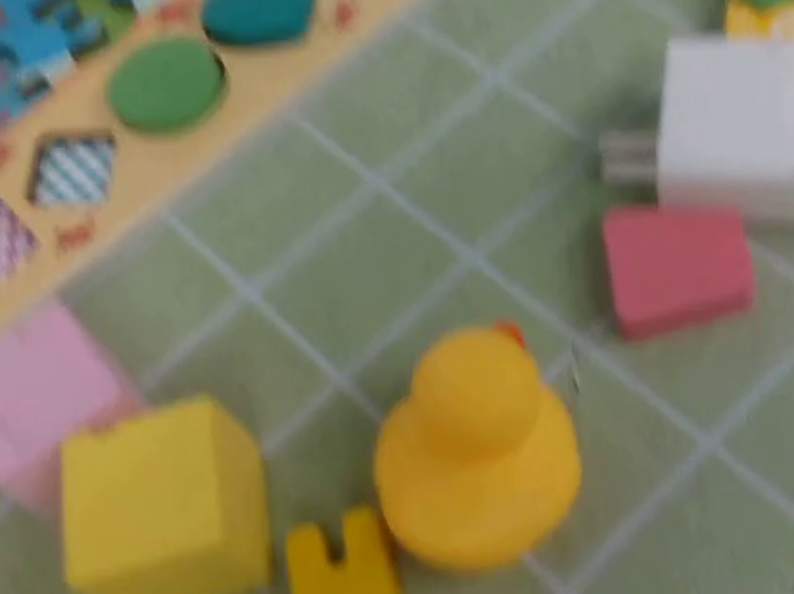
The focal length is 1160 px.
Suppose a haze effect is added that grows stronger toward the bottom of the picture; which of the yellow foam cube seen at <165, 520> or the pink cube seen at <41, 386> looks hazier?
The yellow foam cube
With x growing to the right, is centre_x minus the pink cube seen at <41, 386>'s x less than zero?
No
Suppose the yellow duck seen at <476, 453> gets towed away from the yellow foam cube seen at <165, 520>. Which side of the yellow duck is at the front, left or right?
Right
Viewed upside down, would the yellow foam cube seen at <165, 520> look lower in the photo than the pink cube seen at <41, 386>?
No
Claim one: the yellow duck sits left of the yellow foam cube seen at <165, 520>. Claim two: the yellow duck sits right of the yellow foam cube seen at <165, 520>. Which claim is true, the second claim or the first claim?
The second claim
